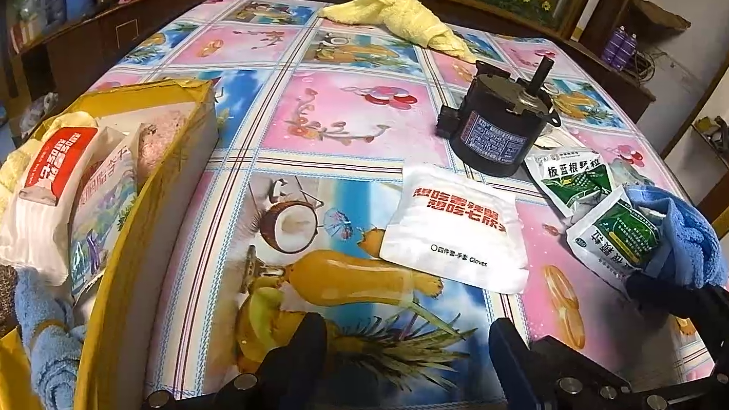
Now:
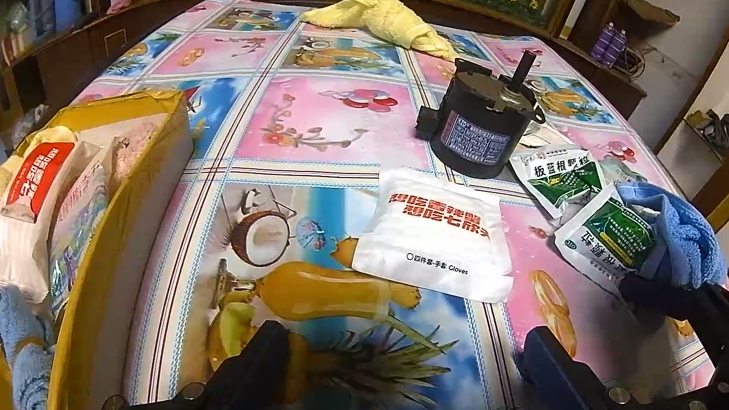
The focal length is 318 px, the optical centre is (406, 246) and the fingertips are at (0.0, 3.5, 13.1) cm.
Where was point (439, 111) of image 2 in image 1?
[459, 110]
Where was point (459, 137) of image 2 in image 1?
[478, 136]
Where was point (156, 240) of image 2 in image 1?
[182, 225]
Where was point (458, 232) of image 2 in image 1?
[478, 226]
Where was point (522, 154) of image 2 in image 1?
[536, 154]
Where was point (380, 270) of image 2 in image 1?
[406, 260]
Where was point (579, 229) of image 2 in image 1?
[589, 228]
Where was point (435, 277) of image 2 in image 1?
[456, 268]
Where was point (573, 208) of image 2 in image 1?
[584, 208]
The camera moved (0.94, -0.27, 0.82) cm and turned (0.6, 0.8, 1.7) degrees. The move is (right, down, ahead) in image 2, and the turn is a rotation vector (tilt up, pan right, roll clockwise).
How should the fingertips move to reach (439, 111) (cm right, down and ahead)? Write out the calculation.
Same point in image 1: (459, 110)
Lens distortion: too large to triangulate
Depth by eye ≈ 19.9 cm
Right of the camera ≈ 2.2 cm
Down from the camera ≈ -9.1 cm
From the fingertips = (right, down, depth) − fingertips = (2.2, -9.1, 19.9) − (0.0, 3.5, 13.1) = (2.2, -12.6, 6.8) cm
Between the fingers? no
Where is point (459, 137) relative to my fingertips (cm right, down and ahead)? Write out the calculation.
Same point in image 1: (478, 136)
Lens distortion: too large to triangulate
Depth by eye ≈ 19.0 cm
Right of the camera ≈ 3.3 cm
Down from the camera ≈ -6.9 cm
From the fingertips = (right, down, depth) − fingertips = (3.3, -6.9, 19.0) − (0.0, 3.5, 13.1) = (3.3, -10.4, 5.9) cm
Between the fingers? no
